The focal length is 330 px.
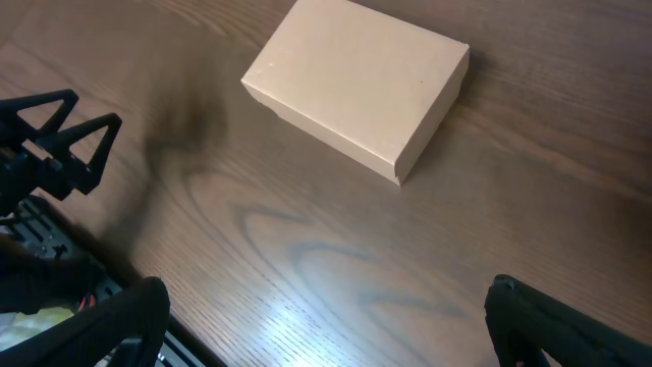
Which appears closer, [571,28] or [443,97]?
[443,97]

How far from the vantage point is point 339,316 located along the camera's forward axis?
37.5cm

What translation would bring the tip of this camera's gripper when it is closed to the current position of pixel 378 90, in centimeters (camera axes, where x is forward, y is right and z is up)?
(22.1, 5.3, 12.3)

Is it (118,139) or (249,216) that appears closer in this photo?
(249,216)

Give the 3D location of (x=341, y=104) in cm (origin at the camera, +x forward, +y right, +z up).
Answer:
(32.3, 1.8, 7.6)

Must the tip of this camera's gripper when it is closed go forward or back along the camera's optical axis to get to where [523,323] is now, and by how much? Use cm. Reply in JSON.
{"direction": "back", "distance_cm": 1.8}

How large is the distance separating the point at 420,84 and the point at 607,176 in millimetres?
221

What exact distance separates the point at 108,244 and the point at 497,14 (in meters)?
0.623

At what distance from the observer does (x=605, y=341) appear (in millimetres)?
61

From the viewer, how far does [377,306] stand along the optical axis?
0.367 m

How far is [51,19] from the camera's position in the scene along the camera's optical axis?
668mm

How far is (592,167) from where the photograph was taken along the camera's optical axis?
341 millimetres

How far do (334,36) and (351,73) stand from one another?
5.1 centimetres

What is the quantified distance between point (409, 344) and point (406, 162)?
192 millimetres

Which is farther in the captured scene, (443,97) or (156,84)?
(156,84)

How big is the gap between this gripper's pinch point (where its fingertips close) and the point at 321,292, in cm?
30.8

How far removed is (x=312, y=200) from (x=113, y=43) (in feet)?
1.620

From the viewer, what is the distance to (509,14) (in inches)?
15.95

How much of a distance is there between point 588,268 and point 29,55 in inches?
38.47

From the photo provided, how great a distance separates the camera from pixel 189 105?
0.511 meters

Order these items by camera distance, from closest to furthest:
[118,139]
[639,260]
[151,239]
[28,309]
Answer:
1. [639,260]
2. [28,309]
3. [151,239]
4. [118,139]

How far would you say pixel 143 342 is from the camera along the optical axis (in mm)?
85

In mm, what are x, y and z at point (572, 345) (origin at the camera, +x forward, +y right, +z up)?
(63, 48, -31)

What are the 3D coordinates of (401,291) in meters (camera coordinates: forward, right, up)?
(0.364, 0.087, -0.120)

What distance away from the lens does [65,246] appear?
1.558ft

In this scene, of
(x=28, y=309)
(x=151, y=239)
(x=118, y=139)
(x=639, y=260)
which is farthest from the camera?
(x=118, y=139)

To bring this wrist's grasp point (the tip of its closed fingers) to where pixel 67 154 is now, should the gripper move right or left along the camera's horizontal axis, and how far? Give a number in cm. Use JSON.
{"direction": "left", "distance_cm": 25.0}
